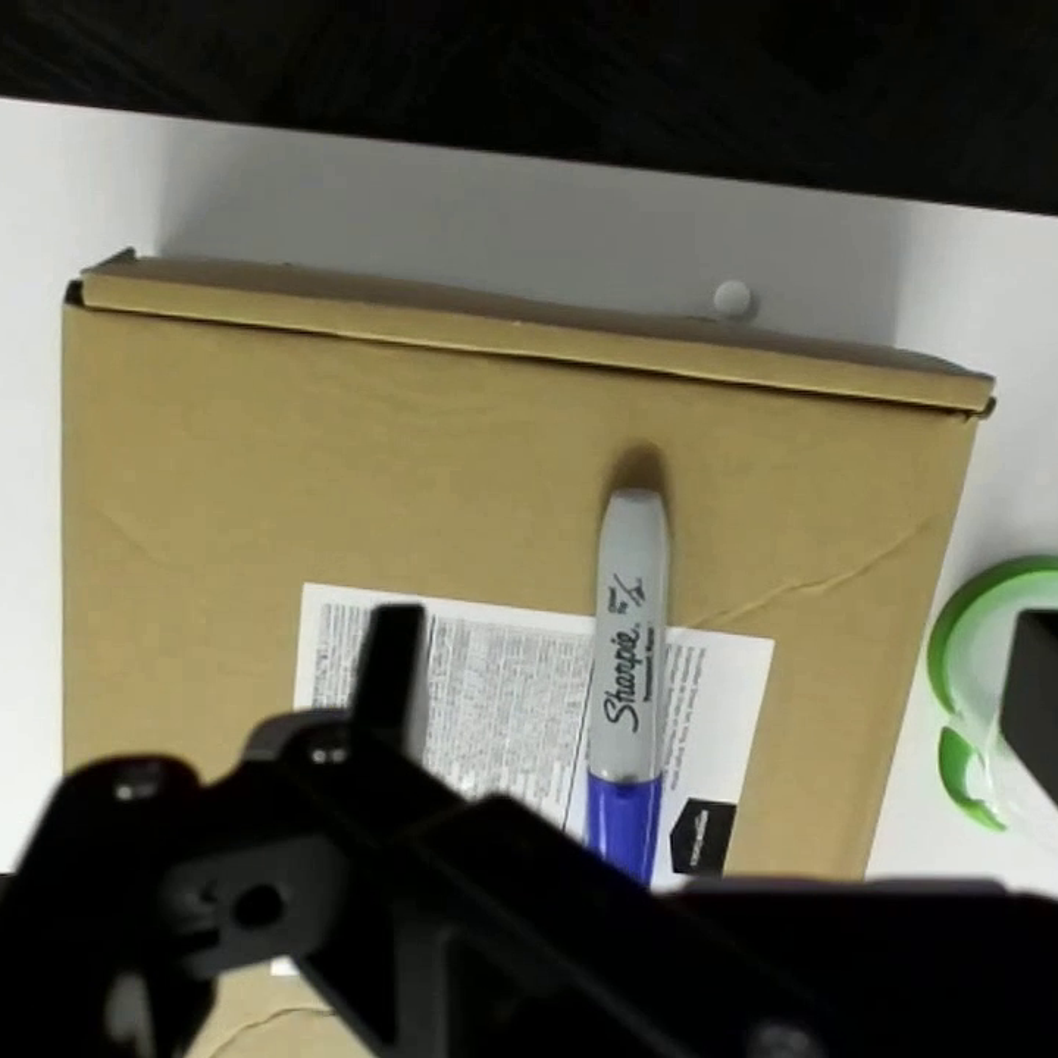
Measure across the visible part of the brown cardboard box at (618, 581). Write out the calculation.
Actual span ≈ 24.7 cm
Endpoints: (64, 494), (922, 629)
Span in the image = √((922 − 64)² + (629 − 494)²) = 869 px
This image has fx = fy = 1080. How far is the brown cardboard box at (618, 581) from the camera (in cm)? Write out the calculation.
Depth = focal length × actual span ÷ span in the image = 1080 × 24.7 ÷ 869 = 30.7 cm
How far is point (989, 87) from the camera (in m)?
0.924
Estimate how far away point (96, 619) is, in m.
0.308
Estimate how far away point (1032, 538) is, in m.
0.399
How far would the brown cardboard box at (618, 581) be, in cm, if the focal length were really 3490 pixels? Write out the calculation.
Depth = focal length × actual span ÷ span in the image = 3490 × 24.7 ÷ 869 = 99.2 cm
